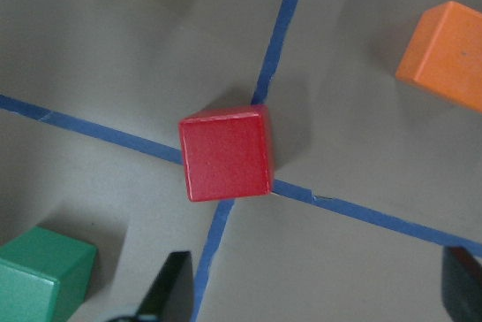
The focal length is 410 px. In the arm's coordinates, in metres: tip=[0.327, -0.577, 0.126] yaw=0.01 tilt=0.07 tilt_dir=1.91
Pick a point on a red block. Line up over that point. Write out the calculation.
Red block: pixel (224, 142)
Spot straight below the gripper: (305, 183)
Gap right in the image ≈ -0.047 m
Gap up in the image ≈ 0.036 m
Image right, in the arm's axes = (cos(yaw), sin(yaw)) = (cos(0.01), sin(0.01)) = (1.000, 0.010)
Image up, in the arm's axes = (-sin(yaw), cos(yaw)) = (-0.010, 1.000)
Move = gap right · image right + gap up · image up = -0.047 · (1.000, 0.010) + 0.036 · (-0.010, 1.000) = (-0.047, 0.036) m
Target = tip + move = (0.327, -0.577) + (-0.047, 0.036) = (0.280, -0.541) m
Length of the move = √((-0.047)² + 0.036²) = 0.059 m
Lined up already (within 0.02 m)? 0.059 ≥ 0.02, so no
